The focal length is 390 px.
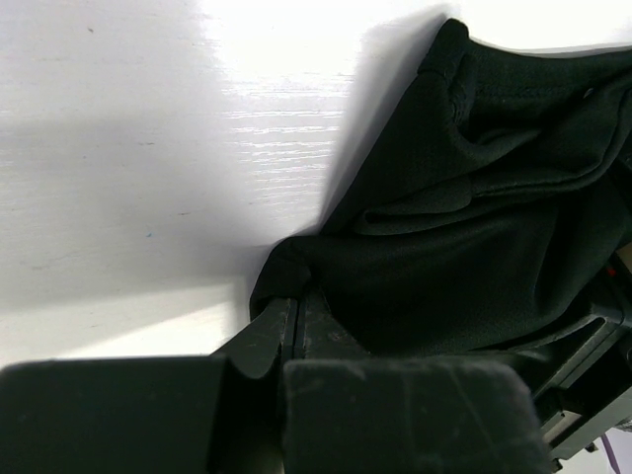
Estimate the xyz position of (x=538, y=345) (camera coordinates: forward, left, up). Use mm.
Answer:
(166, -95, -44)

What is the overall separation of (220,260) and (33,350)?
0.067m

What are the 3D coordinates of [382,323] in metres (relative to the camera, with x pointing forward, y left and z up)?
(0.155, -0.026, -0.032)

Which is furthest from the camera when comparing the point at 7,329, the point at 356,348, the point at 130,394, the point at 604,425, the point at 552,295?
the point at 604,425

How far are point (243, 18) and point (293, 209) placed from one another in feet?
0.197

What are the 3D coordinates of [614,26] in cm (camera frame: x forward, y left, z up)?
(11.4, -8.8, 6.5)

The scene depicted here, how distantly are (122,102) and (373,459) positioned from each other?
77mm

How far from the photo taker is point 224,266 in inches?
5.16

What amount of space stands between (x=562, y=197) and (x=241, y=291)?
0.125m

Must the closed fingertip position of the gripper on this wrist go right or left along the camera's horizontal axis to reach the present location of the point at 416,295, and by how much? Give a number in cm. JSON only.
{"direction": "right", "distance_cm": 4.4}

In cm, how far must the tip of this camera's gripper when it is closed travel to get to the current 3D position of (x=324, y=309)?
4.4

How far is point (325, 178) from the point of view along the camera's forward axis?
11.8 cm

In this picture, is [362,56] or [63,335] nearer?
[362,56]

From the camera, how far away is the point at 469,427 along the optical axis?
3.0 centimetres

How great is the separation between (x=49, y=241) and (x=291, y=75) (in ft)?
0.233

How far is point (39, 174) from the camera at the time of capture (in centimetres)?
8.0

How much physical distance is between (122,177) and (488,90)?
100 millimetres

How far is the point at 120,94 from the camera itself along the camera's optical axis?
7.4 centimetres

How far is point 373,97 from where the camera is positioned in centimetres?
10.1

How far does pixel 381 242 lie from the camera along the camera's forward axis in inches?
5.32

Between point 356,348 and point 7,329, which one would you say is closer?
point 356,348

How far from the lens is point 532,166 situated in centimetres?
12.9

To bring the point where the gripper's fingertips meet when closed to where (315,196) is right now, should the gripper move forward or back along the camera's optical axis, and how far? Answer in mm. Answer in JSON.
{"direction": "back", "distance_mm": 27}

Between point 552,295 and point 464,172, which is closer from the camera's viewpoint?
point 464,172

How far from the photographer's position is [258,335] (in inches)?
3.49

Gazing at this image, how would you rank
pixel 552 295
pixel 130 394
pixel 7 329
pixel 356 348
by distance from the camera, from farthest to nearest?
1. pixel 552 295
2. pixel 7 329
3. pixel 356 348
4. pixel 130 394

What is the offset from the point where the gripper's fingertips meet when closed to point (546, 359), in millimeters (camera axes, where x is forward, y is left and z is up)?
(21, -108, -36)
